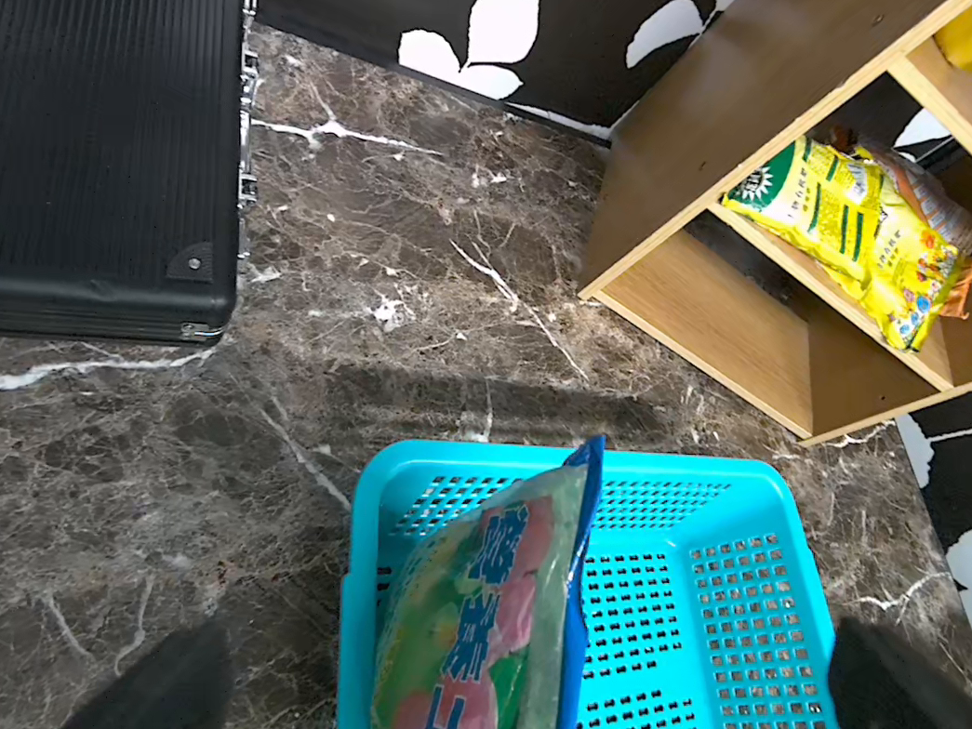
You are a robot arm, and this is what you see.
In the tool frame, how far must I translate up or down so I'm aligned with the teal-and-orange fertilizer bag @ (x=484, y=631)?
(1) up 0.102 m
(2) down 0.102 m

2

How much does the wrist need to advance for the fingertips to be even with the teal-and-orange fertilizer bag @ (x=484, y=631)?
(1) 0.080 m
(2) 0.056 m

1

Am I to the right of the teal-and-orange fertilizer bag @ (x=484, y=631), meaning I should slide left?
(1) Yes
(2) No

1

